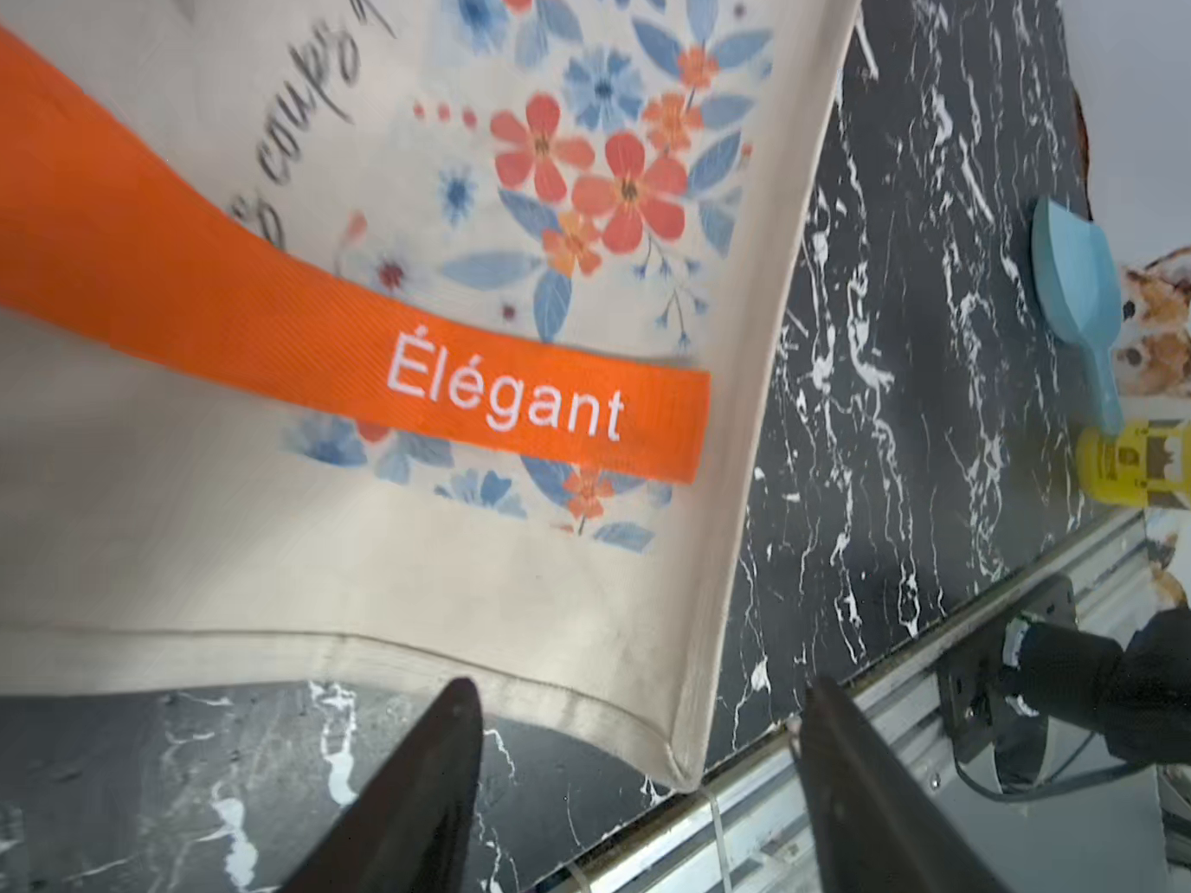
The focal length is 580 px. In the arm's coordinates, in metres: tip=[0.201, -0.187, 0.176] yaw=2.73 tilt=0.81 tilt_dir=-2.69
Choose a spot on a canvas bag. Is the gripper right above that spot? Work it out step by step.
Canvas bag: pixel (395, 567)
Where the gripper would land: (433, 569)
Offset right in the image ≈ -0.012 m
Offset up in the image ≈ 0.001 m
Image right, in the arm's axes = (cos(yaw), sin(yaw)) = (cos(2.73), sin(2.73)) = (-0.916, 0.400)
Image up, in the arm's axes = (-sin(yaw), cos(yaw)) = (-0.400, -0.916)
Move = offset right × image right + offset up × image up = -0.012 × (-0.916, 0.400) + 0.001 × (-0.400, -0.916) = (0.011, -0.006) m
Target = tip + move = (0.201, -0.187) + (0.011, -0.006) = (0.212, -0.193) m
Length of the move = √(0.011² + (-0.006)²) = 0.013 m
Lined up (within 0.02 m)? 0.013 < 0.02, so yes
